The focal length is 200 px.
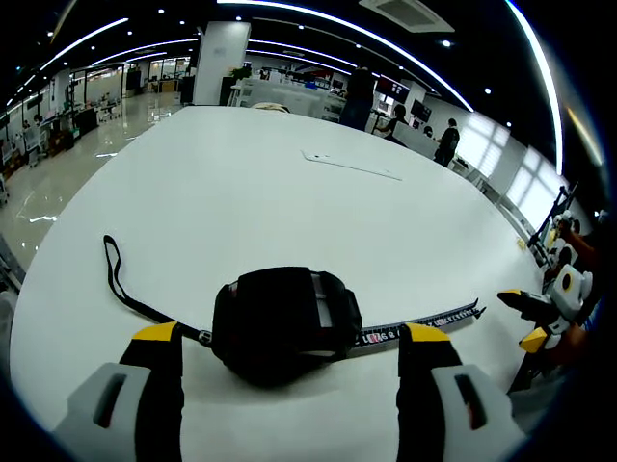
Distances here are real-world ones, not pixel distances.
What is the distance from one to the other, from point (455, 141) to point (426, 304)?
439.9 centimetres

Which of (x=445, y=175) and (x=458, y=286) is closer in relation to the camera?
(x=458, y=286)

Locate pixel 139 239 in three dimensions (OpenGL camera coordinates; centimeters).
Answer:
(-17.6, -0.4, -17.1)

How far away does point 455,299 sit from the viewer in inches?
8.69

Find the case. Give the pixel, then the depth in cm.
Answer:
[284, 322], 7.9 cm

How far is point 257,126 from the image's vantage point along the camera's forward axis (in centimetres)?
55.7

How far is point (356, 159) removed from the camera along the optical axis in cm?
52.8

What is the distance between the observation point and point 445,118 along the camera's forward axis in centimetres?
443.4

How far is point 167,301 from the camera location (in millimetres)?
138

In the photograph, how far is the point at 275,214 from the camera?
0.256 metres

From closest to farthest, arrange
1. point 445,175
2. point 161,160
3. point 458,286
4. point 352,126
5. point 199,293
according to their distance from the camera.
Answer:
1. point 199,293
2. point 458,286
3. point 161,160
4. point 445,175
5. point 352,126

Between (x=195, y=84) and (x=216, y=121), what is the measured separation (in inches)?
188.48

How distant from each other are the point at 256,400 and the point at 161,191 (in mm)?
278

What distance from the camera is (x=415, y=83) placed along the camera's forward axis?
4.434m

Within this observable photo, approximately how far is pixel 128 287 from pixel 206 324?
8.6 centimetres

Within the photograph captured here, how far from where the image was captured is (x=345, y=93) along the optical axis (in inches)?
97.57

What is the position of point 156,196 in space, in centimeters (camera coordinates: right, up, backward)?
(-19.7, 5.3, -22.4)

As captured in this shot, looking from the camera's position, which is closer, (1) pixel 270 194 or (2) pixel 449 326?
(2) pixel 449 326
